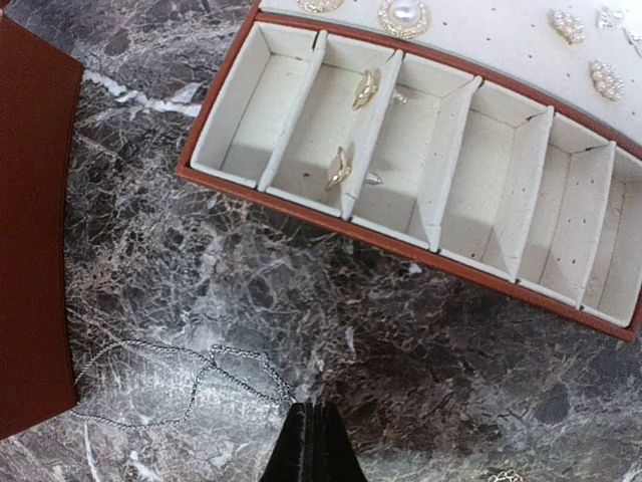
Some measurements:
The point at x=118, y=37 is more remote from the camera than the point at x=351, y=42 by 0.041 m.
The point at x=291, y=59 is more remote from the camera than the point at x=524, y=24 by 0.032 m.
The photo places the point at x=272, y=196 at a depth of 0.094 m.
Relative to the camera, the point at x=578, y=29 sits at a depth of 0.078 m.
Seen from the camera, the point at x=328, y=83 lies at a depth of 0.112 m.
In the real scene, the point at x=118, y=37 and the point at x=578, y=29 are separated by 0.199 m, point to point.
